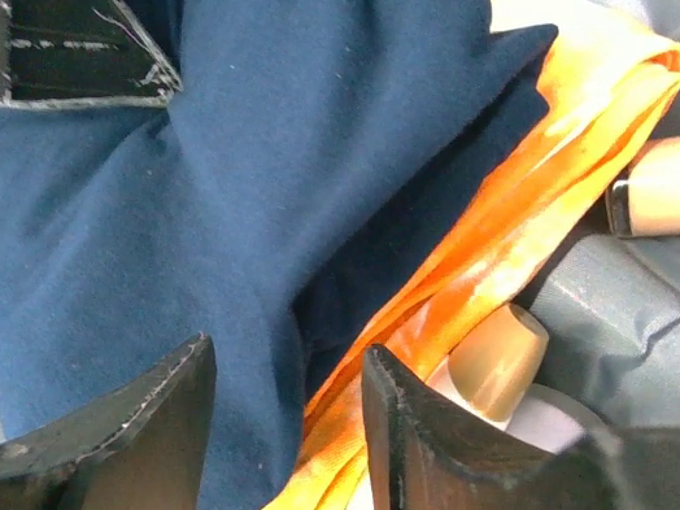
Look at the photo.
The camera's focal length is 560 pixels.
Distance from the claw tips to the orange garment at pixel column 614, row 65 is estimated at 130 mm.
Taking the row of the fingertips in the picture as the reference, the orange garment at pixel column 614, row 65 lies above it.
